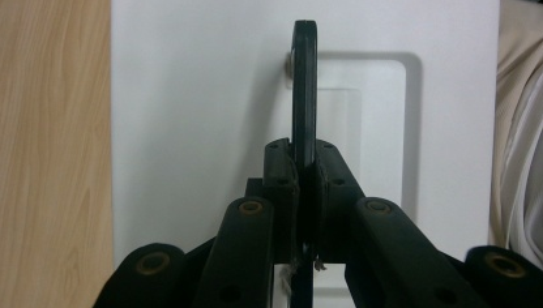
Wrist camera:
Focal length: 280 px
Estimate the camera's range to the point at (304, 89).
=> 91 millimeters
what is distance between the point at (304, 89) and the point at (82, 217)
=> 359 millimeters
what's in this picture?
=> a black gripper is closed around or in front of a long dark upright piece, above a white panel with a recessed rectangle, with a wood-look surface on the left and light fabric on the right.
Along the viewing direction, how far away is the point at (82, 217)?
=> 340 millimeters
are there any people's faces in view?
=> no, there aren't any faces in view.
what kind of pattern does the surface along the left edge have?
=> it has a light brown wood grain pattern.
